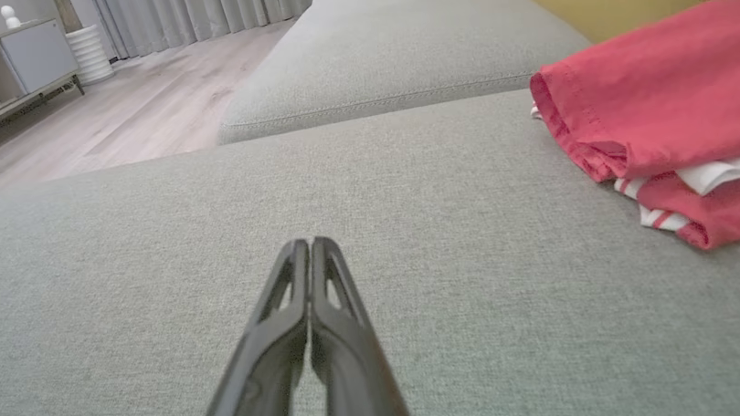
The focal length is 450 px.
Compare the depth of the spot at (590, 406) and the spot at (596, 33); which is closer to the camera?
The spot at (590, 406)

From where this photo was taken, how far away is the spot at (519, 202)?
10.4 in

What distance is the spot at (199, 39) from the camera at?
138.9 in

Of the spot at (38, 69) and the spot at (519, 371), which sits deeper in the scene?
The spot at (38, 69)

please estimate depth for the spot at (687, 40)
11.1 in

